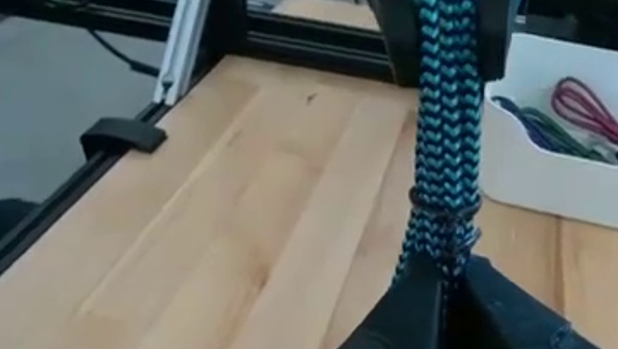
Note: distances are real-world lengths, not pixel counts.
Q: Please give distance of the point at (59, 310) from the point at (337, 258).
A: 16.1 cm
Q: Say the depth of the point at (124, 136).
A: 45.5 cm
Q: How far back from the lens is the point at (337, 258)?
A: 36.2 cm
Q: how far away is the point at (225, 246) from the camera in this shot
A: 37.2 cm
